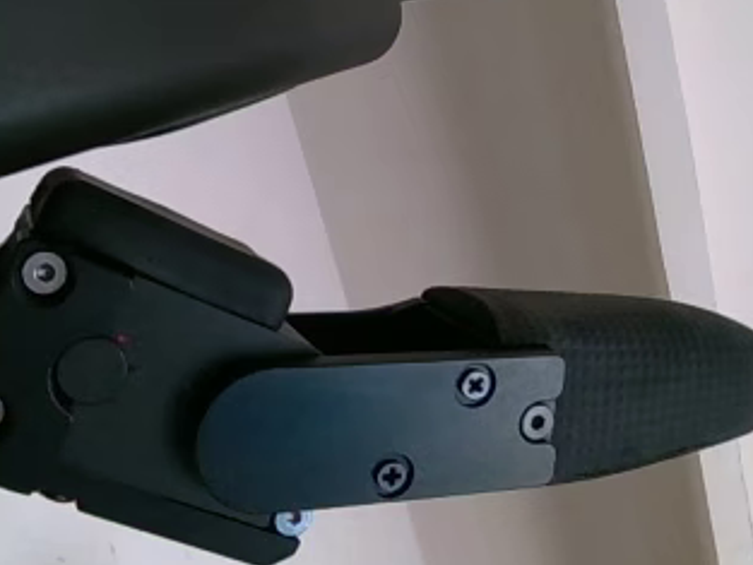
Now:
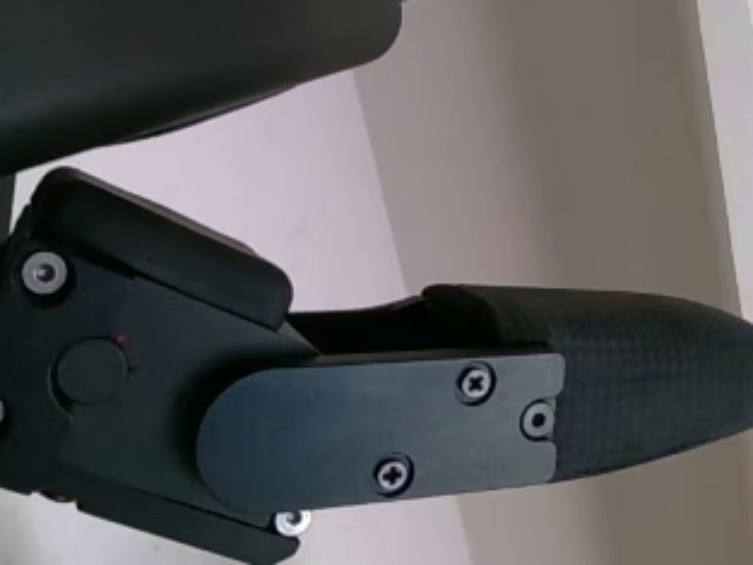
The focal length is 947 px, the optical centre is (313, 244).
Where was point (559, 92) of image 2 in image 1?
[488, 96]
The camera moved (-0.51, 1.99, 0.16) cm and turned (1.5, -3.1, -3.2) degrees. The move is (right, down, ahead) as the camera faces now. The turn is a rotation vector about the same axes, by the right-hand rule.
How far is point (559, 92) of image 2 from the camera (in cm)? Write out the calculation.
Same point in image 1: (488, 96)
Lens distortion: small
Without the rotation = (488, 96) rotated by (-1.5, 3.1, 3.2) degrees = (548, 131)
Shift in y = 131 - 92 = 39 px
Pixels from centre = 131 - 244 = -113 px
Depth = (focal length · move down - pixels from centre · move ahead) / shift = (947 · 1.99 - (-113) · 0.16) / 39 = (1884.53 - (-18.08)) / 39 = 1902.61 / 39 = 48.8 cm
